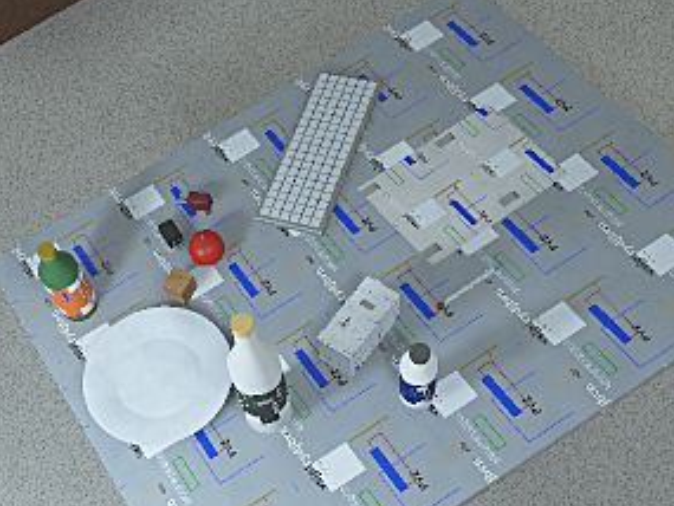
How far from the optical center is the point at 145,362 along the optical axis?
1464mm

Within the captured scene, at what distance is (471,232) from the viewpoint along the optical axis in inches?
61.94

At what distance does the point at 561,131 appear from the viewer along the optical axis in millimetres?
1680

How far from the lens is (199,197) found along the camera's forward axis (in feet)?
5.294

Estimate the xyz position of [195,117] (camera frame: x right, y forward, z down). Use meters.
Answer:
(-0.462, 2.897, -0.437)

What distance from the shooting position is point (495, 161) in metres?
1.652

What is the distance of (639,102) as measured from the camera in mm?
2805

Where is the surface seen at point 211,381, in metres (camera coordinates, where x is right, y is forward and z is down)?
(-0.206, 1.432, 0.211)

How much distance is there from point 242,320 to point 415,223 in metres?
0.521

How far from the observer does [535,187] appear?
1.616m

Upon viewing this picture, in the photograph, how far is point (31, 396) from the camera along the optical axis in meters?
2.379

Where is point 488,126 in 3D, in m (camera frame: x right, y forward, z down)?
(0.269, 1.697, -0.225)

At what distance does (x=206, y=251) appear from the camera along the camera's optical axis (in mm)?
1522

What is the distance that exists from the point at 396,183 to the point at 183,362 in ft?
1.659
